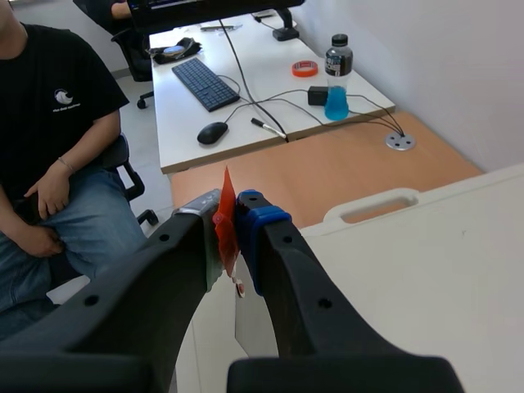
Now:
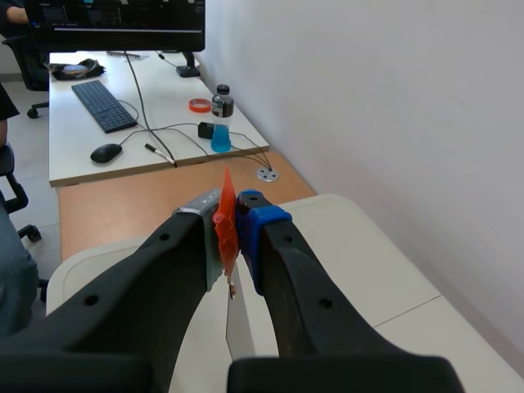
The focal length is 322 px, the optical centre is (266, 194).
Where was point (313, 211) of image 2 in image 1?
[512, 190]
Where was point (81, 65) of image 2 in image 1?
[179, 45]
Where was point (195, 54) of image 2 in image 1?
[292, 12]
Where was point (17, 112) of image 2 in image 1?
[127, 101]
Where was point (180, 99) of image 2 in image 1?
[282, 65]
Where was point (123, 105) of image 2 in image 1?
[223, 79]
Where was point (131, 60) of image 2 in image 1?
[227, 31]
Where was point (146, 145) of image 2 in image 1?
[252, 120]
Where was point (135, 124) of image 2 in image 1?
[238, 98]
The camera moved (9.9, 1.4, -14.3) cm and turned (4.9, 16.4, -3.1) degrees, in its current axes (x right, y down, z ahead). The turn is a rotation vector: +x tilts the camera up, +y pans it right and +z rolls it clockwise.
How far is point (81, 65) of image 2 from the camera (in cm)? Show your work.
Match in image 1: (179, 45)
Lens distortion: small
Corrected for the turn = (179, 45) rotated by (-4.9, -16.4, 3.1) degrees = (83, 54)
Disparity in y = 54 − 65 = -11 px
Pixels from centre = 54 − 194 = -140 px
Depth = (focal length × move down − pixels from centre × move ahead) / disparity = (322 × 1.4 − (-140) × (-14.3)) / (-11) = (450.8 − 2002) / (-11) = -1551.2 / (-11) = 141.0 cm
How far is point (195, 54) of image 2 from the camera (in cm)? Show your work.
Match in image 1: (292, 12)
Lens distortion: small
Corrected for the turn = (292, 12) rotated by (-4.9, -16.4, 3.1) degrees = (209, 44)
Disparity in x = 209 − 195 = 14 px
Pixels from centre = 209 − 266 = -57 px
Depth = (focal length × move right − pixels from centre × move ahead) / disparity = (322 × 9.9 − (-57) × (-14.3)) / 14 = (3187.8 − 815.1) / 14 = 2372.7 / 14 = 169.5 cm
